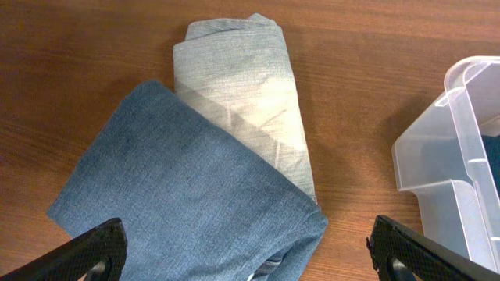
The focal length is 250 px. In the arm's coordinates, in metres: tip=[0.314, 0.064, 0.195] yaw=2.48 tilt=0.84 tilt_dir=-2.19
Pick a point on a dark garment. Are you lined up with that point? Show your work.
Dark garment: pixel (221, 221)
Spot straight below the gripper: (256, 237)
Error right in the image ≈ -0.030 m
Error up in the image ≈ 0.013 m
Image right, in the arm's axes = (cos(yaw), sin(yaw)) = (cos(2.48), sin(2.48)) = (-0.789, 0.614)
Image up, in the arm's axes = (-sin(yaw), cos(yaw)) = (-0.614, -0.789)
Move = error right × image right + error up × image up = -0.030 × (-0.789, 0.614) + 0.013 × (-0.614, -0.789) = (0.016, -0.029) m
Goal = tip + move = (0.314, 0.064) + (0.016, -0.029) = (0.330, 0.035) m
Length of the move = √(0.016² + (-0.029)²) = 0.033 m
Lined up (within 0.02 m)? 0.033 ≥ 0.02, so no
